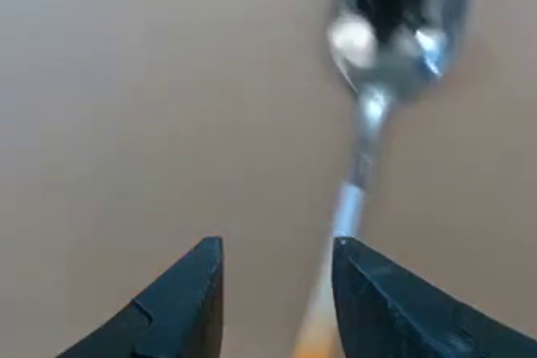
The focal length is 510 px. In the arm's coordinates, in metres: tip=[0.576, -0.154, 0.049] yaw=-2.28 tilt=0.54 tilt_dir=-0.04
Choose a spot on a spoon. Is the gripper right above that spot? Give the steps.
Spoon: pixel (371, 103)
Going straight down, the gripper lands at: (337, 249)
Gap right in the picture ≈ 0.012 m
Gap up in the picture ≈ 0.044 m
Picture right, in the arm's axes = (cos(yaw), sin(yaw)) = (cos(-2.28), sin(-2.28)) = (-0.651, -0.759)
Picture up, in the arm's axes = (-sin(yaw), cos(yaw)) = (0.759, -0.651)
Move = gap right * picture right + gap up * picture up = 0.012 * (-0.651, -0.759) + 0.044 * (0.759, -0.651) = (0.026, -0.038) m
New position = tip + move = (0.576, -0.154) + (0.026, -0.038) = (0.602, -0.192) m
Distance to move = sqrt(0.026^2 + (-0.038)^2) = 0.046 m
Lined up (within 0.02 m)? 0.046 >= 0.02, so no
